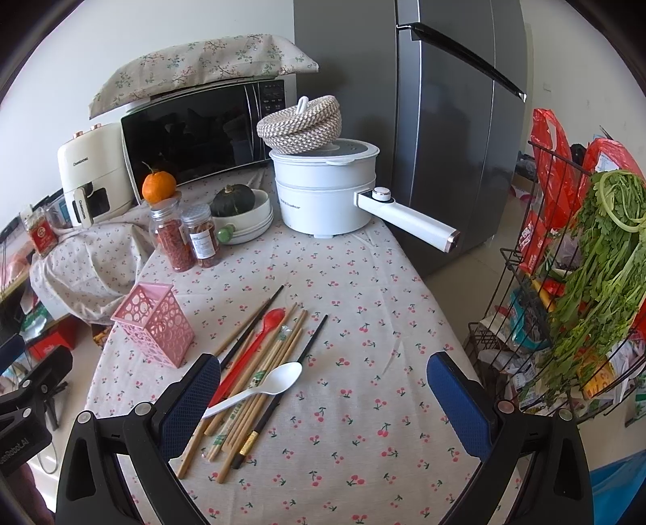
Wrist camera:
I want to know how far the red spoon at pixel <246, 355> is from the camera.
Answer: It's 31.7 cm away.
What's the distance from my viewpoint to the white plastic spoon at pixel <263, 387>?
Answer: It's 26.9 cm away.
Looking at this photo, is the surface at <246, 106> or the surface at <388, 274> farther from where the picture was taken?
Answer: The surface at <246, 106> is the more distant one.
am i right that the grey refrigerator at pixel <444, 120> is further from camera than the surface at <313, 383>
Answer: yes
How far is the surface at <250, 418> from where the picture was taken?
Answer: Depth: 24.8 cm.
Please estimate how far the red spoon at pixel <246, 355> lies from the white plastic spoon at pixel <263, 387>.
Answer: The distance is about 6.4 cm.
